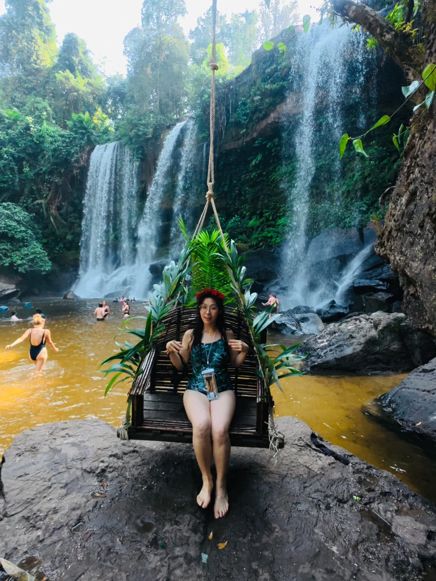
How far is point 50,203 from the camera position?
58.4 ft

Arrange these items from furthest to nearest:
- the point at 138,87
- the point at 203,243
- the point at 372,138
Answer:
1. the point at 138,87
2. the point at 372,138
3. the point at 203,243

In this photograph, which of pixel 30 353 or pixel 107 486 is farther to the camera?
pixel 30 353

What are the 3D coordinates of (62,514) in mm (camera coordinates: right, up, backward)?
(-886, -1269, -1795)

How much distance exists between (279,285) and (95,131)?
14.8 m

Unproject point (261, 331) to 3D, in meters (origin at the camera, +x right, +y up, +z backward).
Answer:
(0.35, -0.32, -2.53)

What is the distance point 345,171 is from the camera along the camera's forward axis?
11945mm

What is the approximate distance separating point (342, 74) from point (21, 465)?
14.1 metres

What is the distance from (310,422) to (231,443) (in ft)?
6.56

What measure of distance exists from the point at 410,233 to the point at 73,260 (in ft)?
59.7

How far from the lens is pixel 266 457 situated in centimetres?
235

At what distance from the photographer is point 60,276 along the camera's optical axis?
17.6 metres

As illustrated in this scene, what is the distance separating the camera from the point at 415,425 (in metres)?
3.43

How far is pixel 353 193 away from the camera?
38.0ft

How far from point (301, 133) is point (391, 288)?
7.75m

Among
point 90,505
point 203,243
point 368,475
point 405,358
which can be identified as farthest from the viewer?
point 405,358

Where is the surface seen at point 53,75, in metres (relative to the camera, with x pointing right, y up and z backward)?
(-12.17, 15.93, -22.84)

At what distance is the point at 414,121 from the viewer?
108 inches

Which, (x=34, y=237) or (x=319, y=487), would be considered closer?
(x=319, y=487)

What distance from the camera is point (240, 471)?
219cm

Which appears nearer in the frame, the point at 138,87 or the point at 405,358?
the point at 405,358

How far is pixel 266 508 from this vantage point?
1900mm

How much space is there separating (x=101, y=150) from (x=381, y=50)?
14150 mm
